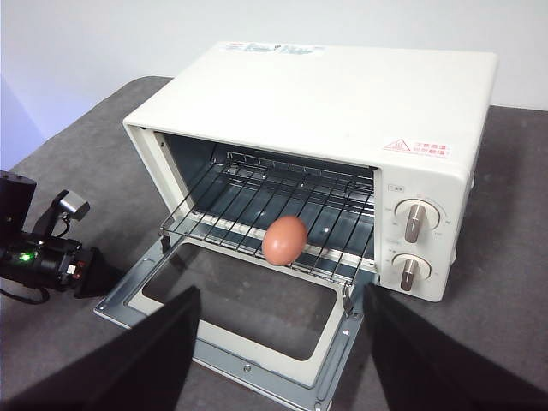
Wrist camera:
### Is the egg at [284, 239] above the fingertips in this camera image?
Yes.

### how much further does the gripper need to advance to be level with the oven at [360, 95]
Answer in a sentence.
The forward distance from the fingertips along the gripper's axis to the oven at [360, 95] is 29.7 cm.

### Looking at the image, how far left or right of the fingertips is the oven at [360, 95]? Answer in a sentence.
The lateral offset of the oven at [360, 95] from the gripper fingertips is 7.9 cm right.

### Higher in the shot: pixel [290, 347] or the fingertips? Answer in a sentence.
The fingertips are higher in the shot.

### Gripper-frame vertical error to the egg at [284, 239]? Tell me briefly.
Move 11.0 cm down.

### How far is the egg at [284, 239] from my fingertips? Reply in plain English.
Straight-line range from the fingertips to the egg at [284, 239]: 28.5 cm.

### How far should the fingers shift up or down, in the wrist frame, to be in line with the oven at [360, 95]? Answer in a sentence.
In the gripper's own frame, the oven at [360, 95]'s up/down displacement from the approach line is 3.4 cm up.

